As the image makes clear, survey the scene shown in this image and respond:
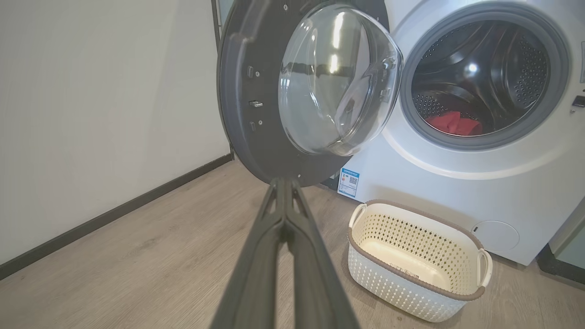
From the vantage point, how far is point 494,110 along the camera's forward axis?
51.8 centimetres

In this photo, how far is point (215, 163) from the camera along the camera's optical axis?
1.173m

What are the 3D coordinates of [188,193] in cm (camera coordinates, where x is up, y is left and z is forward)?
(-15.9, 46.1, 99.8)

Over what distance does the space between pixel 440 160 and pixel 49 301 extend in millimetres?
1179

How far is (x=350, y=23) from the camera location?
1.261 ft

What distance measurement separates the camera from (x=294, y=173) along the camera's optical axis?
19.14 inches

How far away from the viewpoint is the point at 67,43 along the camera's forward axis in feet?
1.965

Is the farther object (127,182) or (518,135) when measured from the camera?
(127,182)

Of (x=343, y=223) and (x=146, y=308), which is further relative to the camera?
(x=343, y=223)

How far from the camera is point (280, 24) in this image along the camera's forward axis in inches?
13.19

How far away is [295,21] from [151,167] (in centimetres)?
85.4

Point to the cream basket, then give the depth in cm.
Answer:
(411,288), 45.8 cm

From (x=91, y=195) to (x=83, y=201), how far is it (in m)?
0.031

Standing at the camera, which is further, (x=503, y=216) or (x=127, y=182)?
(x=127, y=182)

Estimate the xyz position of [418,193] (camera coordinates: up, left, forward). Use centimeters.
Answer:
(-11.3, -40.4, 70.4)

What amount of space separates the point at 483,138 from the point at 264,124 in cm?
56.1

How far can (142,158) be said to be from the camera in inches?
34.52

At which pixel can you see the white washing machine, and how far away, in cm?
(456, 191), 63.2 cm

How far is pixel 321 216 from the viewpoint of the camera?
83.8cm
